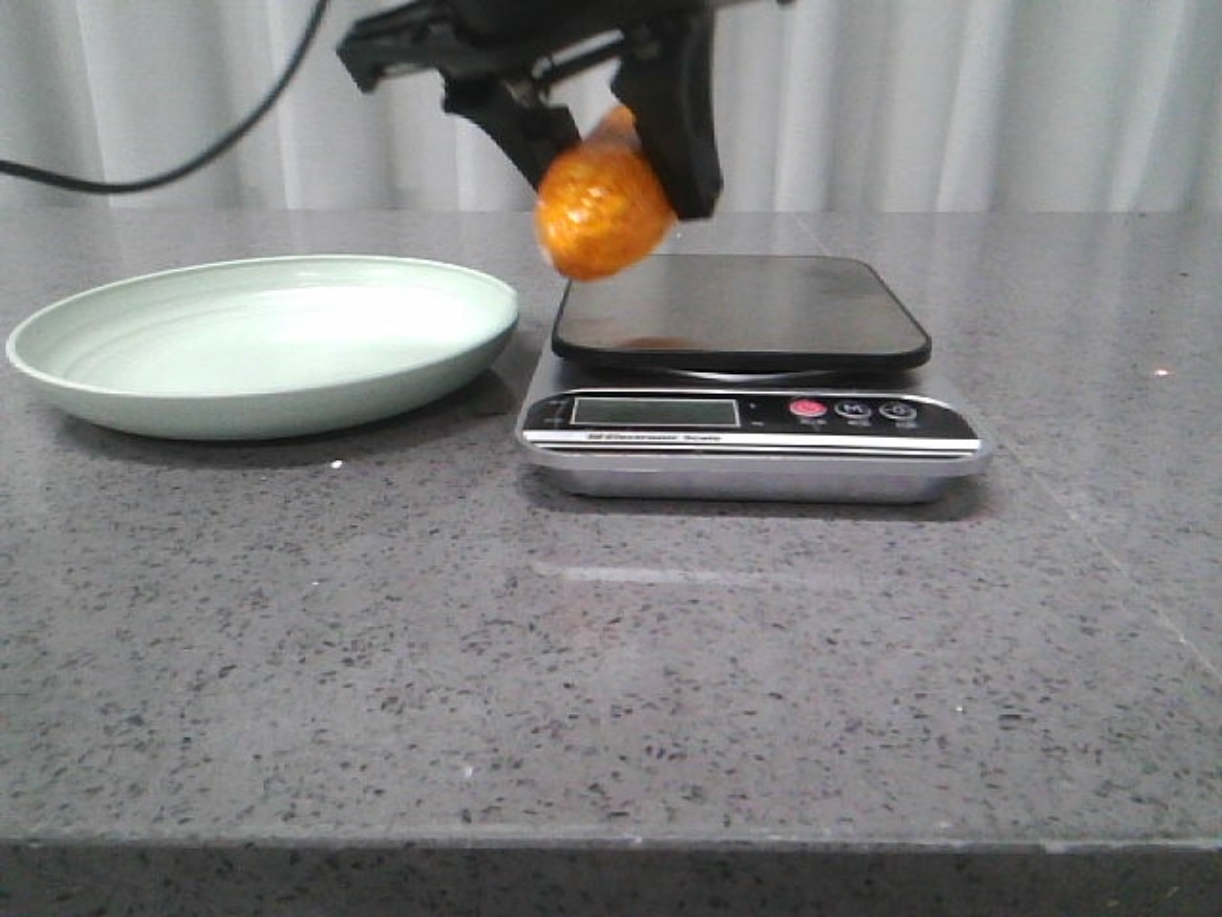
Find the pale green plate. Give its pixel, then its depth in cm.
(193, 346), 44.2 cm
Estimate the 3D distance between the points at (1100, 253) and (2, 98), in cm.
90.4
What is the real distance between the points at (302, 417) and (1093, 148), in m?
0.742
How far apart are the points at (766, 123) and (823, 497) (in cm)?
58.4
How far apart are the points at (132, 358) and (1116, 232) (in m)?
0.727
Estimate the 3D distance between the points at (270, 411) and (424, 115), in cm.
57.5
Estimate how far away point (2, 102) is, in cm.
75.6
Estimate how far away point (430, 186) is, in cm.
82.5
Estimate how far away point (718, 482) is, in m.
0.287
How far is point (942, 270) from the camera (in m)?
0.778
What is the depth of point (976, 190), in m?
0.752
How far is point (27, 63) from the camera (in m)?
0.771
